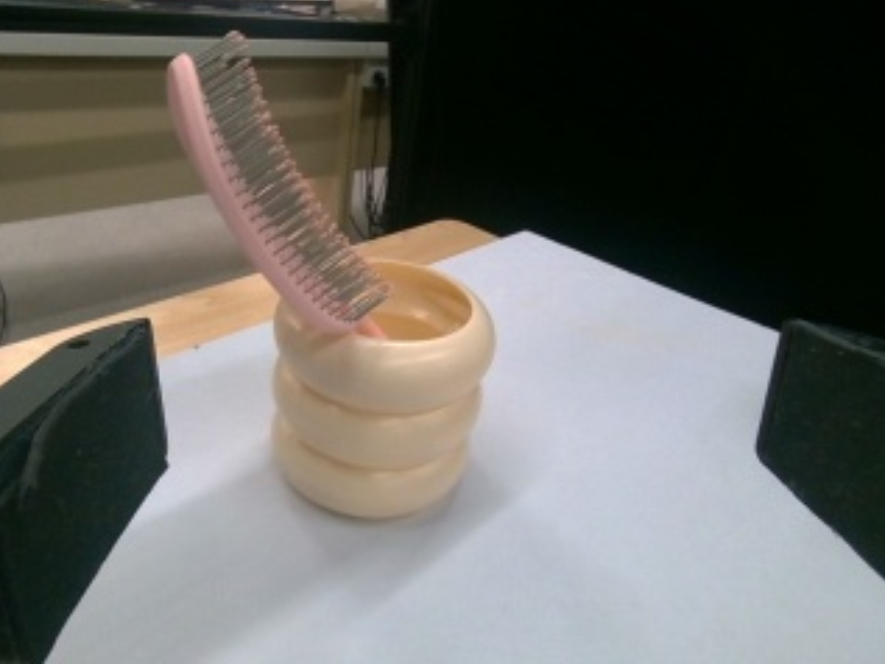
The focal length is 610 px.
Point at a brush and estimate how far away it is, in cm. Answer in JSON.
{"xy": [272, 191], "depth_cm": 19.9}
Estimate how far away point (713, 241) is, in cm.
113.8
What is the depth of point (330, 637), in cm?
24.3
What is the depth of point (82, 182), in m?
1.42
